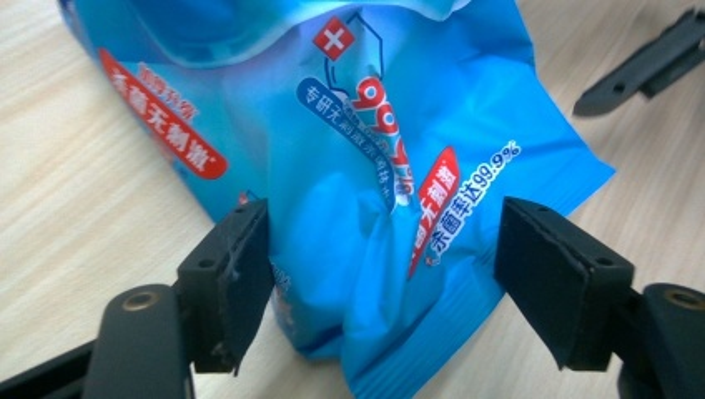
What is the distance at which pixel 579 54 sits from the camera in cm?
19.3

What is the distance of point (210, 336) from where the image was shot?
66 mm

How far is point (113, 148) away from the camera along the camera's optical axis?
148 millimetres

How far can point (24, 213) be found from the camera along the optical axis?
135 mm

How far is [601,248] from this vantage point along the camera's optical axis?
0.222ft

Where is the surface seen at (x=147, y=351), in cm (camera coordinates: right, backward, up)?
(-3.0, -5.1, -2.2)

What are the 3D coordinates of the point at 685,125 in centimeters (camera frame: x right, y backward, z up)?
(16.6, -17.9, 3.7)

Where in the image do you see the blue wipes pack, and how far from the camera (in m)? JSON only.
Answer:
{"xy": [374, 190], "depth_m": 0.088}

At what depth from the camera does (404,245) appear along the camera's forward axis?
8.5 cm

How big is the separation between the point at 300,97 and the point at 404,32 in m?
0.03

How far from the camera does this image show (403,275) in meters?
0.08

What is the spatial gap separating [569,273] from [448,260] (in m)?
0.03

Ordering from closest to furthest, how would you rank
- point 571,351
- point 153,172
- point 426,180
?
point 571,351
point 426,180
point 153,172

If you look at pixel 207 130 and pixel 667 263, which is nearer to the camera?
pixel 207 130

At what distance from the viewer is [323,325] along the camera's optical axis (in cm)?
8.7

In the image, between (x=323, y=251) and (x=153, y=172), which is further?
(x=153, y=172)

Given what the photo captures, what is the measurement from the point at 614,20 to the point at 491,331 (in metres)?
0.20

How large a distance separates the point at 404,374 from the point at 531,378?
2.55 inches
